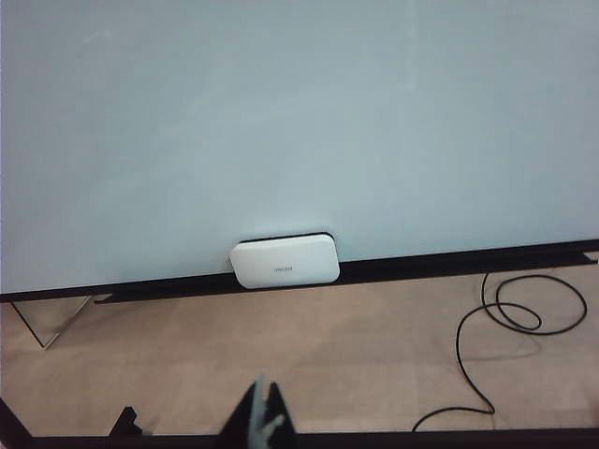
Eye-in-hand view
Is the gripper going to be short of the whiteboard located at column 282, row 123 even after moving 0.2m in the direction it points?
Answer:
yep
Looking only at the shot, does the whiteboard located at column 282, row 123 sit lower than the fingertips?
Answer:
nope
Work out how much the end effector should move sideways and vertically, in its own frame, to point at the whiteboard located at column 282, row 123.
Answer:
left 0.022m; down 0.061m
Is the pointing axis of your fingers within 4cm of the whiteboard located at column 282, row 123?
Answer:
nope
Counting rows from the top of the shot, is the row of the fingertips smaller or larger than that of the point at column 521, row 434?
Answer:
smaller
